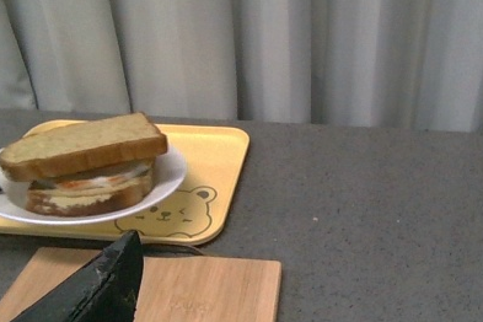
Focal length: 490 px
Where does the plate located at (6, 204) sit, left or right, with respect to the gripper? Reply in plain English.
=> Relative to the gripper, the plate located at (6, 204) is on the left.
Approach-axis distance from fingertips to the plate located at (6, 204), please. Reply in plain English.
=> Looking down the gripper's axis, the fingertips are behind the plate located at (6, 204) by 27.5cm.
